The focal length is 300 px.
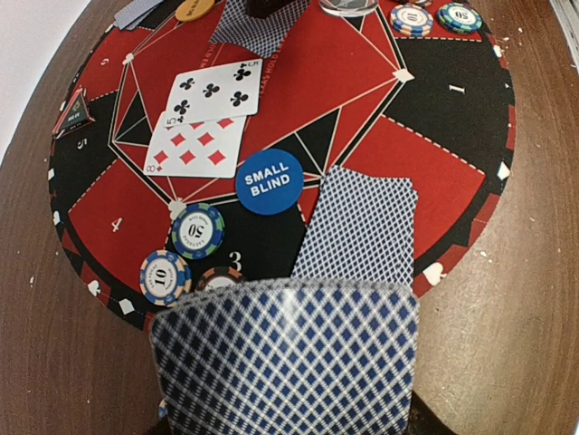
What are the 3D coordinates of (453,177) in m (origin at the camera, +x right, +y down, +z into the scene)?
(0.108, -0.035, 0.191)

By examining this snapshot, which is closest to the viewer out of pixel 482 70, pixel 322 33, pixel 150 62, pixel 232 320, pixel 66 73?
pixel 232 320

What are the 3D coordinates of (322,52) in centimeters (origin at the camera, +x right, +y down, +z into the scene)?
(2.1, -14.8, 22.9)

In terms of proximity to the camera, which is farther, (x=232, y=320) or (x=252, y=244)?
(x=252, y=244)

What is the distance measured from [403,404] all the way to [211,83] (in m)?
0.262

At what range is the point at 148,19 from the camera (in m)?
0.284

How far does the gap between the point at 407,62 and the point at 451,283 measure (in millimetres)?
176

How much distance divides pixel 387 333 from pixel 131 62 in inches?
13.99

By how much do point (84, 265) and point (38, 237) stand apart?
0.094 metres

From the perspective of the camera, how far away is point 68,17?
335 millimetres

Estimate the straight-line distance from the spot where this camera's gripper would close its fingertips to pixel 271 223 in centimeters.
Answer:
12.5

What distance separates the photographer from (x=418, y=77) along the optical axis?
0.211 meters

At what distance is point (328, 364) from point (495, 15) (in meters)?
0.356

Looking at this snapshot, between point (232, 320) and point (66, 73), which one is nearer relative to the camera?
point (232, 320)

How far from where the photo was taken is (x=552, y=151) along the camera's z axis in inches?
7.24

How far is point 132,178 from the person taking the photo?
23.2 cm

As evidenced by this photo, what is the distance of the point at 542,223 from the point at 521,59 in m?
0.161

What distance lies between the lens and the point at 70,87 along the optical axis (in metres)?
0.284

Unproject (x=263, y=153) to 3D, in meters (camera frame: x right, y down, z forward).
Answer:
(-0.024, -0.052, 0.212)

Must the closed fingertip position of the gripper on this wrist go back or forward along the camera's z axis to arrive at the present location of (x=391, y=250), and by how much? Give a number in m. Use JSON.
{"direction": "forward", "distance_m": 0.093}

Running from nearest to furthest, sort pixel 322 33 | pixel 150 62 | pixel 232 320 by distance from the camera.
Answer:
pixel 232 320
pixel 322 33
pixel 150 62

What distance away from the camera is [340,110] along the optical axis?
214 mm

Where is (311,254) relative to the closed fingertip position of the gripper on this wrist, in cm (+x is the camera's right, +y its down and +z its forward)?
(0.8, -3.6, 9.9)

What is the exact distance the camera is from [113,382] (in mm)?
200

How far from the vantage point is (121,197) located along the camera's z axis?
230 millimetres

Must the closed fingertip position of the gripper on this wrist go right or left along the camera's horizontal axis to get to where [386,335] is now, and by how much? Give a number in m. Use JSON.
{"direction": "right", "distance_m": 0.018}
